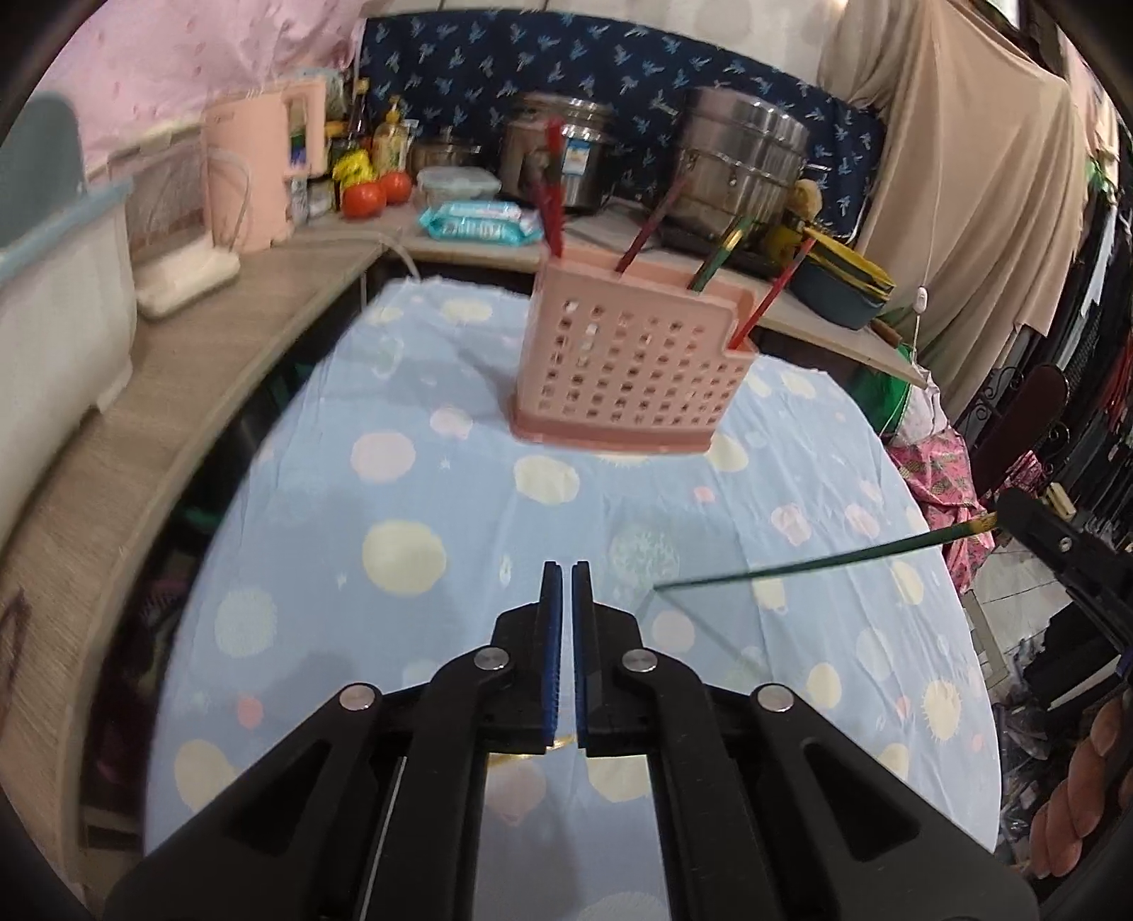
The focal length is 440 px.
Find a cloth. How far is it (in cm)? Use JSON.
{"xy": [391, 516], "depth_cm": 26.7}
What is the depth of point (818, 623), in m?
0.275
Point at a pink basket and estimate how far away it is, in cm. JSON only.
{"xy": [627, 363], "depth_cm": 30.3}
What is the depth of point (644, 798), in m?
0.178
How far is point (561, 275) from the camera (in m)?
0.254
